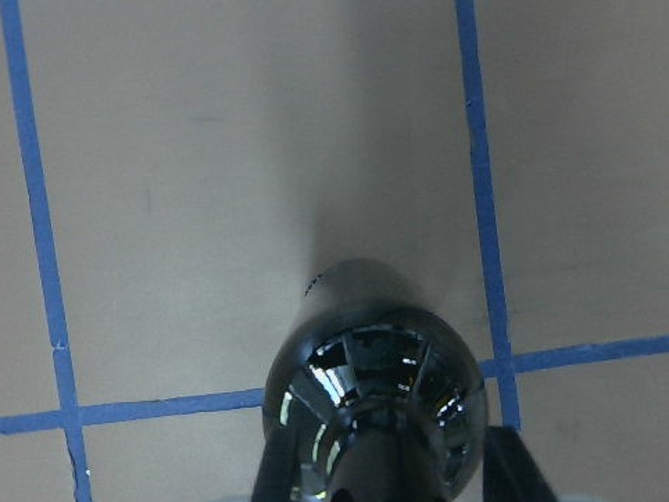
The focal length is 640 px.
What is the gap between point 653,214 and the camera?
1.147 feet

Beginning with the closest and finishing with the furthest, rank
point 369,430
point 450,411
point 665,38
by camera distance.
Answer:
point 369,430, point 450,411, point 665,38

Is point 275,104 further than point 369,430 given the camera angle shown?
Yes

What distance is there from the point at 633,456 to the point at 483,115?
0.210 metres

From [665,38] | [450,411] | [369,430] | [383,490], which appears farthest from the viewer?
[665,38]

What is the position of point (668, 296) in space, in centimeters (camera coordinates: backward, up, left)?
(-35.4, -2.5, -18.5)

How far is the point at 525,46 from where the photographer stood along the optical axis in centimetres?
34.0

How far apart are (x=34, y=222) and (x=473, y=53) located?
0.255 m

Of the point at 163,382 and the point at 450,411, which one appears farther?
the point at 163,382

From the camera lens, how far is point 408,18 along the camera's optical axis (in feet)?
1.112

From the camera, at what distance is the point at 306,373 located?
19.2cm

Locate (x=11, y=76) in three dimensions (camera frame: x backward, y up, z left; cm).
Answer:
(-34.2, 9.3, 17.2)

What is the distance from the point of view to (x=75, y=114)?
344 millimetres

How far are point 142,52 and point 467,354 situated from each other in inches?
9.59

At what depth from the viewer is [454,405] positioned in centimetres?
18.8

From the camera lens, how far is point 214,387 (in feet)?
1.181

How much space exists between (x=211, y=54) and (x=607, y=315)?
0.259 m

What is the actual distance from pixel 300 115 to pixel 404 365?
0.196m

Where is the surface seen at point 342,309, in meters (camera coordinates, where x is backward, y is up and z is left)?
(-0.201, -0.018, -0.002)

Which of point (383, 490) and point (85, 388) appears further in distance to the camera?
point (85, 388)

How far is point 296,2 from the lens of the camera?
1.109 ft

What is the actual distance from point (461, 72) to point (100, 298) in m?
0.232

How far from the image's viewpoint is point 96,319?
1.168 feet
